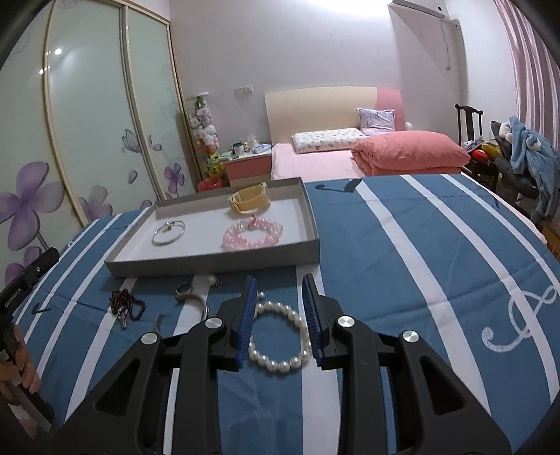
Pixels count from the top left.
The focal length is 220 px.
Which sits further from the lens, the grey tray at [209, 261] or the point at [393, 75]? The point at [393, 75] is the farther one.
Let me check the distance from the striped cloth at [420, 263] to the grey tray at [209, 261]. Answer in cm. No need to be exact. That's roughly 25 centimeters.
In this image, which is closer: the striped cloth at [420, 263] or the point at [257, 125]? It looks like the striped cloth at [420, 263] is nearer.
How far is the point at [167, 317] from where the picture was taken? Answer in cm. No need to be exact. Somewhere near 20 centimeters.
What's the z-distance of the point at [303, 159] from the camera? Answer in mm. Roughly 1581 millimeters.
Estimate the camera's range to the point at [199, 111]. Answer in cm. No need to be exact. Depth: 179 centimeters.
